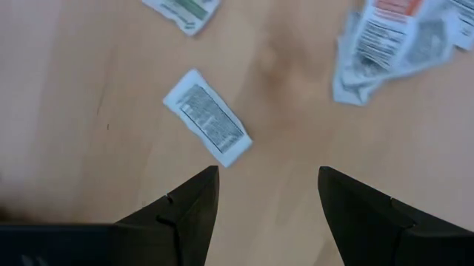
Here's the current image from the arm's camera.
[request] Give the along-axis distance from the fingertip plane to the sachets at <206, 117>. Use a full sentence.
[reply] The along-axis distance from the fingertips to the sachets at <206, 117> works out to 0.059 m.
